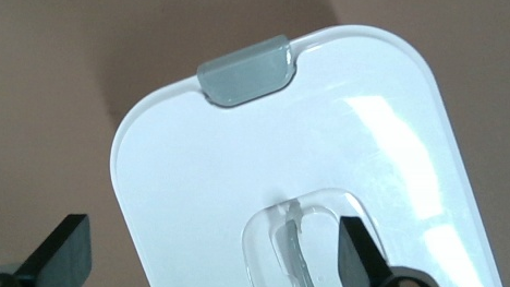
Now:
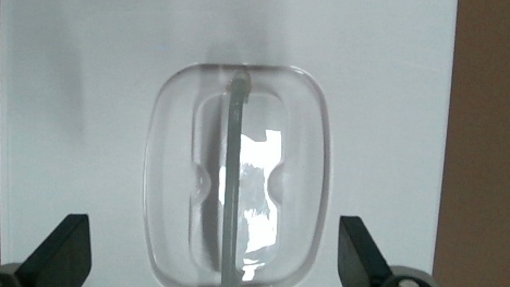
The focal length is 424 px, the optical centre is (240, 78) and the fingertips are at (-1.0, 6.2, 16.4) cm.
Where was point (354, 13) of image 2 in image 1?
[357, 132]
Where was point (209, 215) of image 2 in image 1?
out of view
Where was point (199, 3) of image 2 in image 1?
[245, 171]
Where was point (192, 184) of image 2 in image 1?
out of view
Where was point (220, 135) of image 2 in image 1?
[293, 249]
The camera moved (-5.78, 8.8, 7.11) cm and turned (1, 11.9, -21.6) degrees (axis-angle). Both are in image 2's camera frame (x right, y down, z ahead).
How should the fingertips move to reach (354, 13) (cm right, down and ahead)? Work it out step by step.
Match in image 1: (357, 132)
Lens distortion: small
Corrected for the turn = (357, 132) rotated by (-1, -11.9, 21.6) degrees = (240, 160)
Shift in y = 160 - 13 = 147 px
Pixels from centre = 160 - 78 = 82 px
Depth = (focal length * move down - pixels from centre * move ahead) / shift = (424 * 8.8 - 82 * 7.11) / 147 = (3731.2 - 583.02) / 147 = 3148.18 / 147 = 21.4 cm
Right of the camera = (x - centre x) * depth / focal length = (354 - 240) * 21.4 / 424 = 5.8 cm
Down from the camera = (y - centre y) * depth / focal length = (13 - 78) * 21.4 / 424 = -3.3 cm
From the fingertips = (right, down, depth) - fingertips = (5.8, -3.3, 21.4) - (-1.0, 6.2, 16.4) = (6.8, -9.5, 5.0) cm
Would the fingertips close on that exact spot? no
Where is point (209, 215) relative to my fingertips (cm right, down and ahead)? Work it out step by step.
Match in image 1: out of view, so can't triangulate
Depth by eye ~ 21.6 cm
Right of the camera = (x - centre x) * depth / focal length = (209 - 240) * 21.6 / 424 = -1.6 cm
Down from the camera = (y - centre y) * depth / focal length = (215 - 78) * 21.6 / 424 = 7.0 cm
From the fingertips = (right, down, depth) - fingertips = (-1.6, 7.0, 21.6) - (-1.0, 6.2, 16.4) = (-0.6, 0.8, 5.2) cm
Would the fingertips close on that exact spot? no
